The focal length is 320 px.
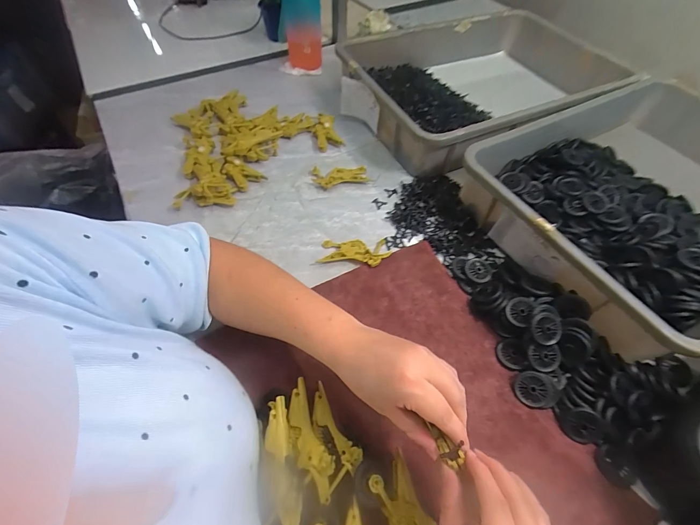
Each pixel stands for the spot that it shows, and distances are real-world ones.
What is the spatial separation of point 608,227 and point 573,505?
384 mm

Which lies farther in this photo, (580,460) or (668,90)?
(668,90)

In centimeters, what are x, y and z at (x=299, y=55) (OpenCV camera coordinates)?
(-12.6, -51.9, 80.1)

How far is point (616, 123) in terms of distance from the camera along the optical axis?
65.5 centimetres

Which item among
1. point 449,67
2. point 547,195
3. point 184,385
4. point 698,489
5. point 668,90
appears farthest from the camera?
point 449,67

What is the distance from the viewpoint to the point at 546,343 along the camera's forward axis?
371 mm

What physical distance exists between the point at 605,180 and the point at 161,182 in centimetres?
77.6

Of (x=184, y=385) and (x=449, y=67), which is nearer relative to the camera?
(x=184, y=385)

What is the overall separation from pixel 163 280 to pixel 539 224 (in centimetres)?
42.4

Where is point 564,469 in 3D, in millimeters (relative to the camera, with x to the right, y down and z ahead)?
(221, 214, 329)

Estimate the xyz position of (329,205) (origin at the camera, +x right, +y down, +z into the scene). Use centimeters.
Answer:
(-3.5, -9.6, 53.8)

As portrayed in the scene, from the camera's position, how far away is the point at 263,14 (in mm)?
900

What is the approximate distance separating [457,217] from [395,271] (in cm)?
15.0

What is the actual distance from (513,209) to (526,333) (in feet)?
0.530

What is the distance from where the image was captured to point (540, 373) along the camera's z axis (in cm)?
36.8

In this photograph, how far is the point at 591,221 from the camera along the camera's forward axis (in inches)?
19.64

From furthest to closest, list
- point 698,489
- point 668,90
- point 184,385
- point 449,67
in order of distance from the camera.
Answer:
point 449,67 → point 668,90 → point 698,489 → point 184,385

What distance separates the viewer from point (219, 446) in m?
0.251

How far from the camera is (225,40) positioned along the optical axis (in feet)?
3.122

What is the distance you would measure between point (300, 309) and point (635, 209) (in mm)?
553

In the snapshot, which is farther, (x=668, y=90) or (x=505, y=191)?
(x=668, y=90)

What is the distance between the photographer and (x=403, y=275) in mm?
456

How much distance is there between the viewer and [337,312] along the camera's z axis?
0.306m
